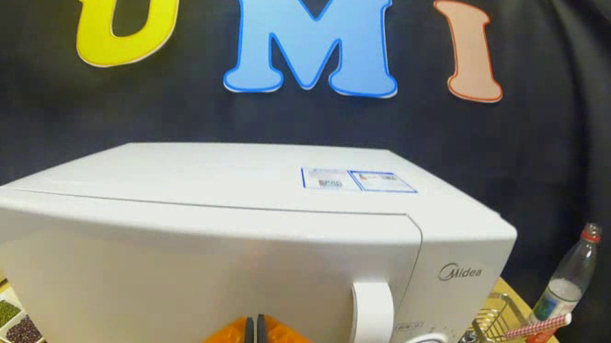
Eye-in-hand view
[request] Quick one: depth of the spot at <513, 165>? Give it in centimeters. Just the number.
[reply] 59.0
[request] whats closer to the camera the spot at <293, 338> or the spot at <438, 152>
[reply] spot at <293, 338>
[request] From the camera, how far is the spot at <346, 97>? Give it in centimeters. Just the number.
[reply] 58.7
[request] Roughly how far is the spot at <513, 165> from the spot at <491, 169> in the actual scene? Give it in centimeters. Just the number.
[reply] 7.0
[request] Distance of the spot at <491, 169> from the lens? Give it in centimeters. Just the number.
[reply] 59.7
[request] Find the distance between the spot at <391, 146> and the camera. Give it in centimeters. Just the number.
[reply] 60.5
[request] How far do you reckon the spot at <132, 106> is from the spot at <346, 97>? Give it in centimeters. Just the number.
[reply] 44.5
